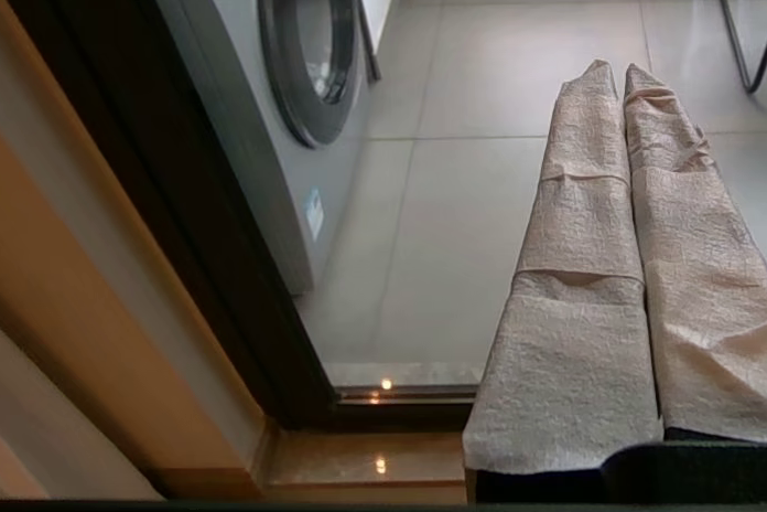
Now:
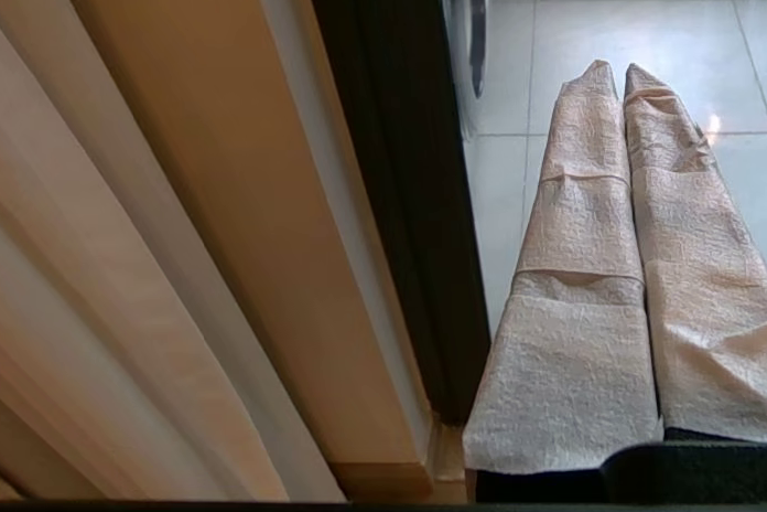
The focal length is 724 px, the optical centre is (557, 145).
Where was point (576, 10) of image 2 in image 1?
[481, 14]
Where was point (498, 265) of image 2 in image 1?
[368, 271]
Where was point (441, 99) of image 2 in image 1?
[180, 109]
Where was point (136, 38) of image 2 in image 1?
out of view
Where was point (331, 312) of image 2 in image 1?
[101, 321]
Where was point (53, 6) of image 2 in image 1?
out of view
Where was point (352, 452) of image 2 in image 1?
[172, 459]
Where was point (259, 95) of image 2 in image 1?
out of view
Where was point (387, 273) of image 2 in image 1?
[176, 281]
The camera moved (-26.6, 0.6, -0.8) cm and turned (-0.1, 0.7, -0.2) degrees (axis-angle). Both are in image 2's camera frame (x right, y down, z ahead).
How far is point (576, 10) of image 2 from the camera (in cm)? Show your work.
In image 1: (481, 14)
Lens distortion: small
With the camera's turn undone = (481, 14) rotated by (0.1, -0.7, 0.2) degrees = (472, 12)
Parallax in x = 472 - 576 = -104 px
Pixels from centre = 472 - 557 = -85 px
Depth = (focal length × move right - pixels from centre × move ahead) / parallax = (724 × (-26.6) - (-85) × (-0.8)) / (-104) = (-19258.4 - 68) / (-104) = -19326.4 / (-104) = 185.8 cm
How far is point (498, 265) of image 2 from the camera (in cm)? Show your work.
In image 1: (368, 271)
Lens distortion: small
With the camera's turn undone = (368, 271) rotated by (0.1, -0.7, 0.2) degrees = (358, 269)
Parallax in x = 358 - 498 = -140 px
Pixels from centre = 358 - 557 = -199 px
Depth = (focal length × move right - pixels from centre × move ahead) / parallax = (724 × (-26.6) - (-199) × (-0.8)) / (-140) = (-19258.4 - 159.2) / (-140) = -19417.6 / (-140) = 138.7 cm
